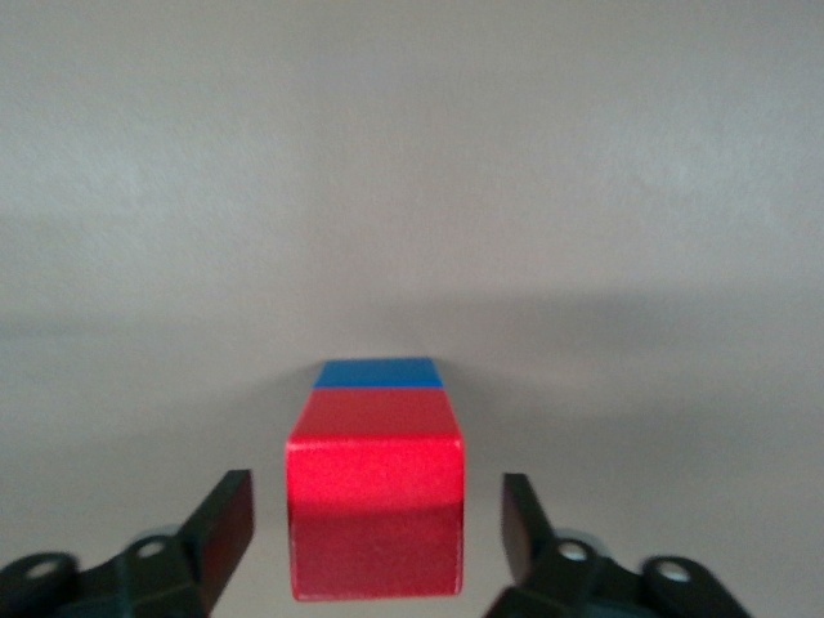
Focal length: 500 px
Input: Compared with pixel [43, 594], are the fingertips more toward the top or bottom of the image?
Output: Top.
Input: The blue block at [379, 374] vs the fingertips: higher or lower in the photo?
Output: Higher.
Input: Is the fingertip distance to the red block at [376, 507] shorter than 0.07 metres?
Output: Yes.
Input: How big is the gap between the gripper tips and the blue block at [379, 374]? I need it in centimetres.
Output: 5.1 centimetres.
